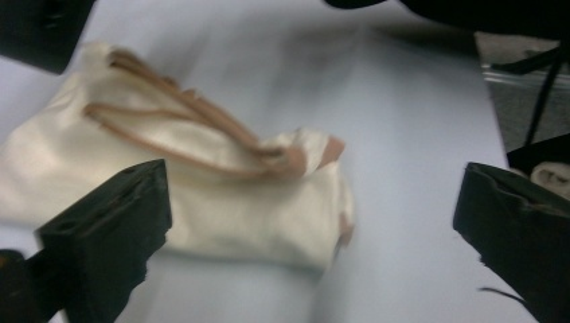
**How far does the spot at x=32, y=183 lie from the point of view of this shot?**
Approximately 174 mm

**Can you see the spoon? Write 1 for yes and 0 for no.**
0

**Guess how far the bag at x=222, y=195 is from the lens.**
Approximately 162 mm

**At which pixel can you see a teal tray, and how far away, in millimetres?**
Teal tray not found

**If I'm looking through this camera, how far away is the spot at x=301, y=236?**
Approximately 147 mm

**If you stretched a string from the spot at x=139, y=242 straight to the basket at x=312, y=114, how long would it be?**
Not found

